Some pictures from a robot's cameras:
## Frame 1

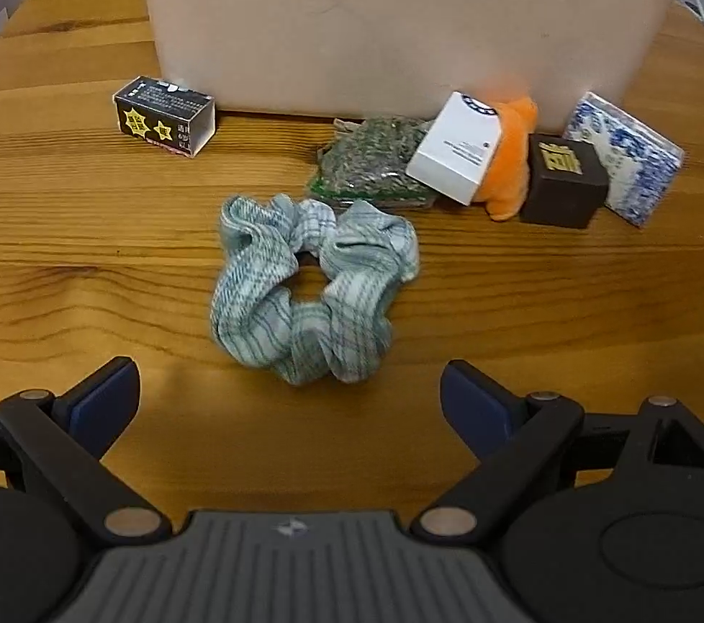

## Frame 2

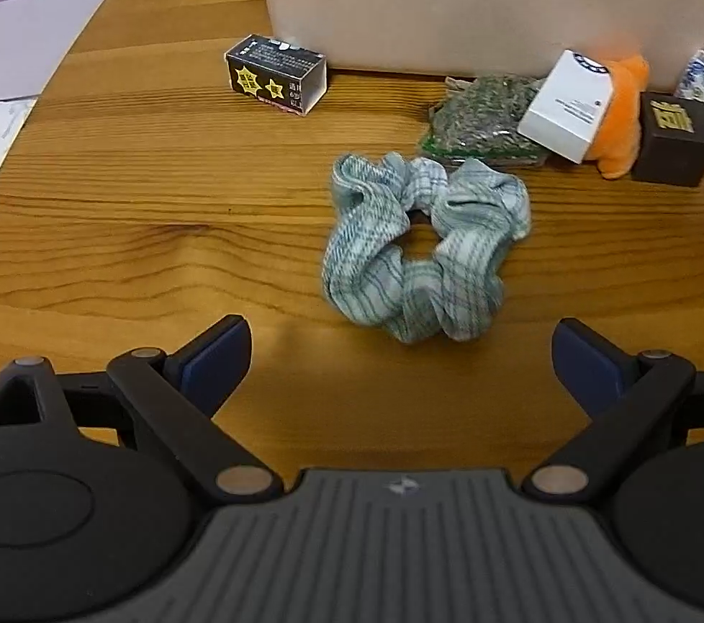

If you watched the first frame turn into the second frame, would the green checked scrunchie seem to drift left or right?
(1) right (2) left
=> (1) right
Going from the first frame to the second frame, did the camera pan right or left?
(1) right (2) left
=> (2) left
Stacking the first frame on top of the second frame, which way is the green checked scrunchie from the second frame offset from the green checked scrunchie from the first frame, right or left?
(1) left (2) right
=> (2) right
